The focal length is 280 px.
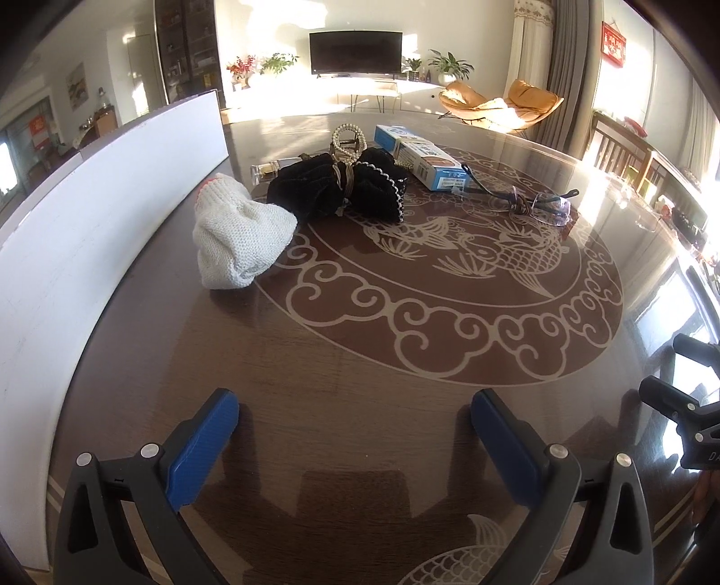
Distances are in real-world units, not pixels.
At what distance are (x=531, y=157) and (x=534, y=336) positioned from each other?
38.6cm

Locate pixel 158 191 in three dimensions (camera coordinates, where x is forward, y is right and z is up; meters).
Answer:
(0.190, -0.177, 0.110)

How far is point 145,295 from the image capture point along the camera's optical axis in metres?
0.153

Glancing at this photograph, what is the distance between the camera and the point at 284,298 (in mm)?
149

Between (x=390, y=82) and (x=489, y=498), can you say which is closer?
(x=489, y=498)

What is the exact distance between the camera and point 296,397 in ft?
0.379

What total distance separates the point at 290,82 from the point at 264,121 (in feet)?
8.135

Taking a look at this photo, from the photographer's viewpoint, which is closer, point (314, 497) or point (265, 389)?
point (314, 497)

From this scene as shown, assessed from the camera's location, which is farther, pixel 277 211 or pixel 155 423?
pixel 277 211

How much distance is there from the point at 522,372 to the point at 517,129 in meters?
2.153

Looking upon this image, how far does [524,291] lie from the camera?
153mm

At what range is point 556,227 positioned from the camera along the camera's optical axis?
0.669 feet

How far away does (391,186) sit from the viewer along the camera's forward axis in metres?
0.171

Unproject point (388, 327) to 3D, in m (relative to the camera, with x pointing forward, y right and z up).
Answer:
(0.137, 0.017, -0.008)

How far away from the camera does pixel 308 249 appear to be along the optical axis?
0.571 feet

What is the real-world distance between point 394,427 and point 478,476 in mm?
43

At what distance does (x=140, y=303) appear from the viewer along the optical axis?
5.86 inches

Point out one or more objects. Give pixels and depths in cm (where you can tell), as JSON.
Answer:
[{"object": "white board", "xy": [90, 216]}, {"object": "round table", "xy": [342, 405], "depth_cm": 11.3}, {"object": "small glass bottle", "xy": [270, 170]}, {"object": "pearl bracelet", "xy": [349, 137]}, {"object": "glasses", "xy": [536, 203]}, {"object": "white knitted glove", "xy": [239, 239], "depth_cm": 12.8}]
